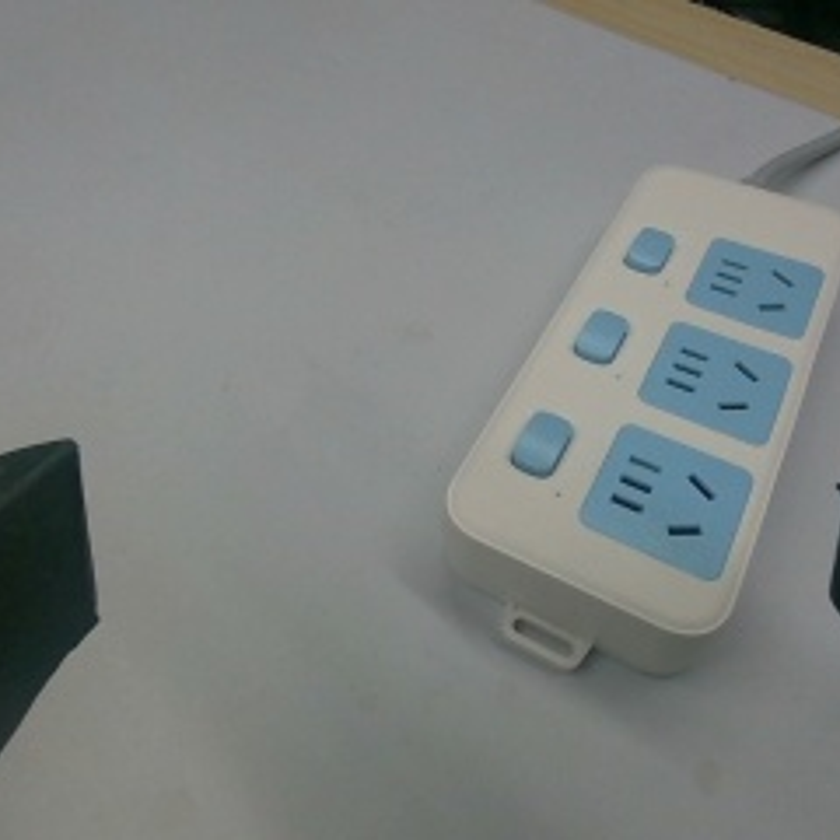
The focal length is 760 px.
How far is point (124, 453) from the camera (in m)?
0.234
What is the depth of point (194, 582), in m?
0.207
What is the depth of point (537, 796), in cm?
17.1
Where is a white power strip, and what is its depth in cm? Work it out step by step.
Pixel: (610, 488)
Endpoints: (515, 378), (777, 466)
Apparent size = √((777 - 515)² + (466 - 378)²) = 276 px
Real size ≈ 6.9 cm
Depth = focal length × real size / apparent size = 760 × 6.9 / 276 = 19.0 cm
